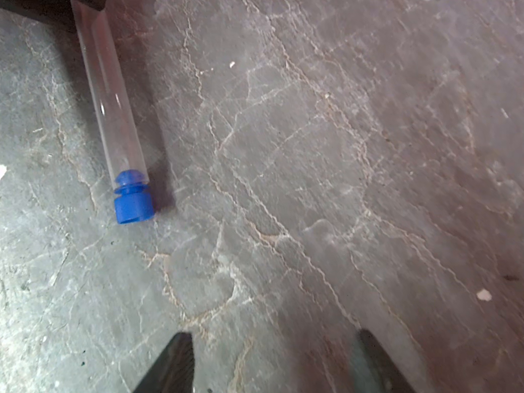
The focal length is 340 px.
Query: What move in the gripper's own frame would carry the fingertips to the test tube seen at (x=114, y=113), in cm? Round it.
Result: Move the gripper 8 centimeters to the left, 3 centimeters up and 10 centimeters forward.
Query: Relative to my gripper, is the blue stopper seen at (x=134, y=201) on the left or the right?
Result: Pretty sure it's left.
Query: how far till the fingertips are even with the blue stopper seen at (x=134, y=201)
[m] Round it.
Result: About 0.06 meters, forward only.
